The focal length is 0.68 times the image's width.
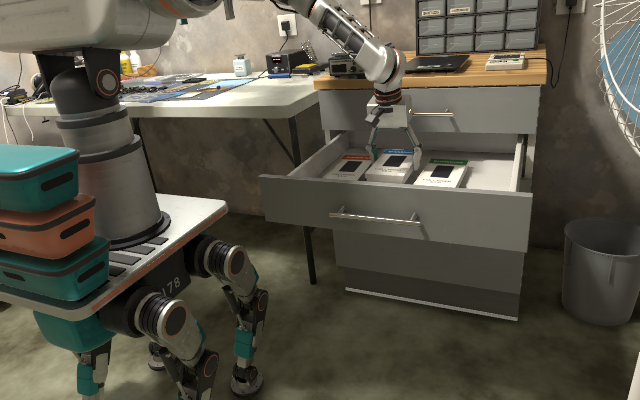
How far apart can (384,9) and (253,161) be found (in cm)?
96.2

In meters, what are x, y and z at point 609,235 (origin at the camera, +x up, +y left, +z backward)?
(-0.117, -0.953, -1.456)

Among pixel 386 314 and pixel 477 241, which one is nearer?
pixel 477 241

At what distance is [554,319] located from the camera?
4.686ft

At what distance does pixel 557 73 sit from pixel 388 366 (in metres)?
1.14

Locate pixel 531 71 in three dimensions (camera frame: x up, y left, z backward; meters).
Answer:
(0.316, -0.521, -1.089)

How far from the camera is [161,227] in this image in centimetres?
104.2

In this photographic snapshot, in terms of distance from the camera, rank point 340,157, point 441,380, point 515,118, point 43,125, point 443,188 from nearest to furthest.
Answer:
1. point 443,188
2. point 515,118
3. point 441,380
4. point 340,157
5. point 43,125

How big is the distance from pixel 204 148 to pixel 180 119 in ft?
0.64

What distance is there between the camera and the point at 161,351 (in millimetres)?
923

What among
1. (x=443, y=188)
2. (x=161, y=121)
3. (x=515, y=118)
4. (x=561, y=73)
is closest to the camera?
(x=443, y=188)

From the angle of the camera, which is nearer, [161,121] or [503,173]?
[503,173]

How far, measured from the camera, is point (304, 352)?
1.41 meters

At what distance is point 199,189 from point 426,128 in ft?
5.19

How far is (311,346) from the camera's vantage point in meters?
1.43

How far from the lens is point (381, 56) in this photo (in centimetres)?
98.7

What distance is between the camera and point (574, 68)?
1500 millimetres

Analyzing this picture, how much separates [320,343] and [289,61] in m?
1.05

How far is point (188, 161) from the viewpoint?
2.42 metres

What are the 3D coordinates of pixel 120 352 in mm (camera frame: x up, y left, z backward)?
(-517, 677, -1501)

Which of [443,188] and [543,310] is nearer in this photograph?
[443,188]

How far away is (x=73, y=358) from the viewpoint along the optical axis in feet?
4.92

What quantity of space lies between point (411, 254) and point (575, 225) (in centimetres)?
55.6
